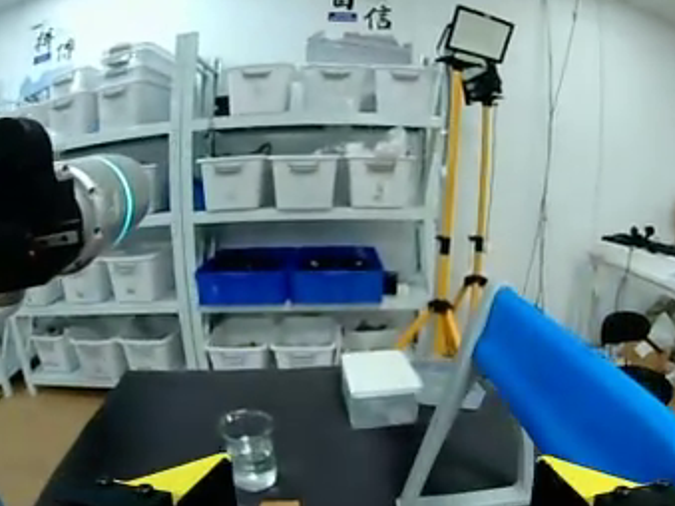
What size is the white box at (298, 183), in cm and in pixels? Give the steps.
True size ≈ 25.1 cm
Edges: (275, 183), (335, 183)
Size in pixels = 335 - 275 = 60 px
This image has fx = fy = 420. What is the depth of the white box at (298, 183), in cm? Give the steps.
Depth = focal length * true size / size in pixels = 420 * 25.1 / 60 = 175.7 cm
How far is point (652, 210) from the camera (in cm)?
264.0
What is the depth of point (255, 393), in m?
0.686
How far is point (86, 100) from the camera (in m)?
1.435
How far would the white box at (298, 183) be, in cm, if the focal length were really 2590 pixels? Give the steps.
Depth = focal length * true size / size in pixels = 2590 * 25.1 / 60 = 1083.5 cm
